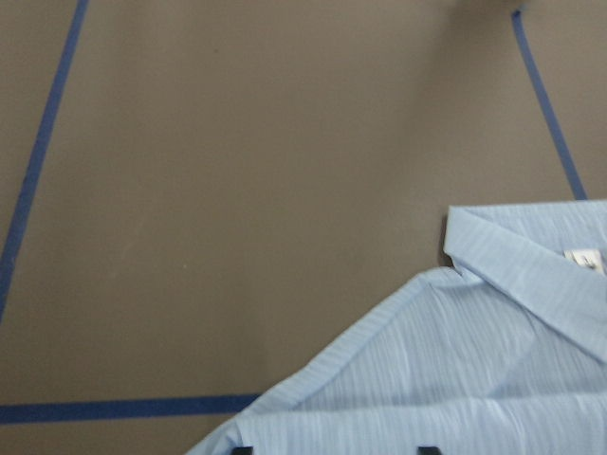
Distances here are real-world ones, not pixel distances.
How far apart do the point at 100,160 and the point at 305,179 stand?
14.3 cm

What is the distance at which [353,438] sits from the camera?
23.9cm

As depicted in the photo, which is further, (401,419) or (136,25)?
(136,25)

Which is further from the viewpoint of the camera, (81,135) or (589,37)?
(589,37)

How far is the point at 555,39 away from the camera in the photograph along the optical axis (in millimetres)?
408

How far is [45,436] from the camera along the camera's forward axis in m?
0.234

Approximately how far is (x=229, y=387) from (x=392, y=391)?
9.4 centimetres

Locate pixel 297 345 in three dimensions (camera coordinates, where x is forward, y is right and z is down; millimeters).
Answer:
(265, -4, 69)

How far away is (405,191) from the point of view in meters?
0.320

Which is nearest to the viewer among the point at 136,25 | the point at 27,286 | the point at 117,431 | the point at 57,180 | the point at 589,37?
the point at 117,431

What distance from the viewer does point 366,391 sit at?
0.840 feet

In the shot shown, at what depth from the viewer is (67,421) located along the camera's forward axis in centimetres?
23.9

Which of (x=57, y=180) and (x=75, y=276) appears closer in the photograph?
(x=75, y=276)

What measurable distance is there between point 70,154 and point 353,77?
0.221 meters

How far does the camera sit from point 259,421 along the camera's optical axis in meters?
0.242

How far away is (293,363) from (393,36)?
0.949 ft

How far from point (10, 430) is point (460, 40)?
0.434 metres

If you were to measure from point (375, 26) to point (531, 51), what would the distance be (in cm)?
14.4

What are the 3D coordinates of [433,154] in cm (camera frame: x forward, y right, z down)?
(33.8, 9.9, -5.8)

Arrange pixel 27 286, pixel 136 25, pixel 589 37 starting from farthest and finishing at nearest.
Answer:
pixel 589 37
pixel 136 25
pixel 27 286

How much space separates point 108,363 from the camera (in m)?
0.252

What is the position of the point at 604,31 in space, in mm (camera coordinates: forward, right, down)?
(420, 289, -191)

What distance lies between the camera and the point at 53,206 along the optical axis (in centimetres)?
28.7
